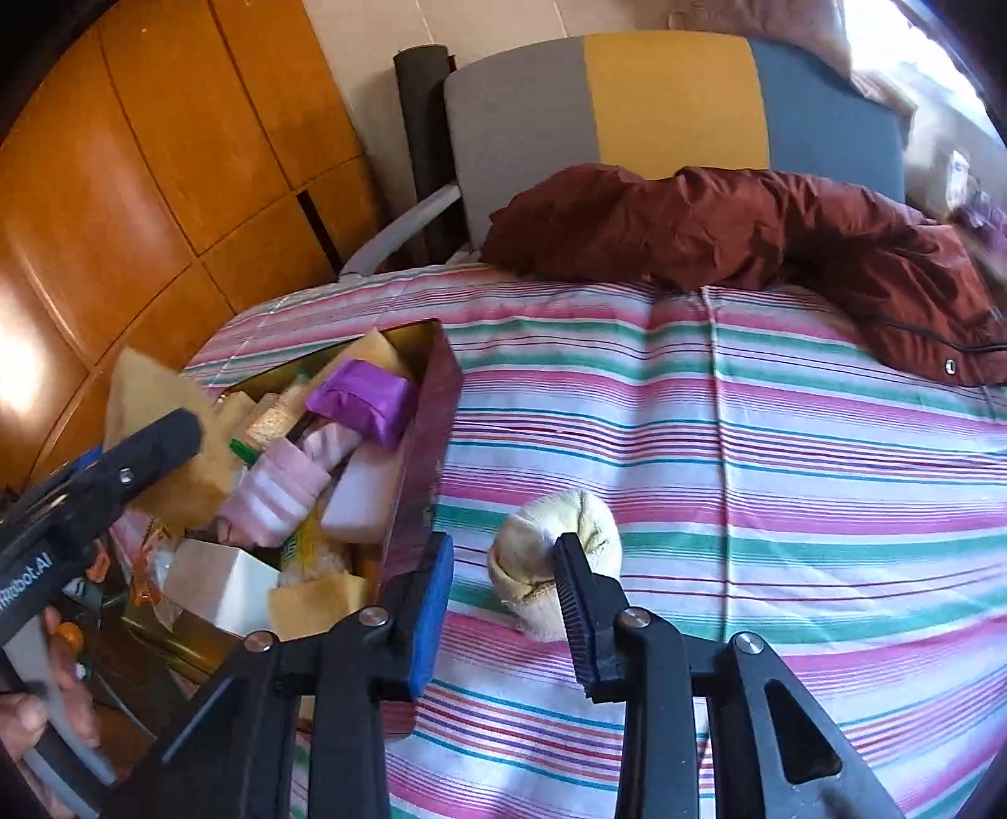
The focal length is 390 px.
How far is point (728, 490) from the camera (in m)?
0.187
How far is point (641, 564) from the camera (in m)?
0.180
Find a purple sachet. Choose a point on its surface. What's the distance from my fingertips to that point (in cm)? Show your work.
Where the fingertips would meet: at (504, 548), depth ≈ 12.9 cm
Purple sachet: at (362, 396), depth ≈ 21.4 cm
Forward = object depth − fingertip depth = 21.4 − 12.9 = 8.5 cm
Right of the fingertips ≈ -8.2 cm
Down from the fingertips ≈ -6.2 cm
Straight-line distance = √(forward² + right² + down²) = √(8.5² + (-8.2)² + (-6.2)²) = 13.3 cm
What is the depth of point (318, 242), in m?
1.012
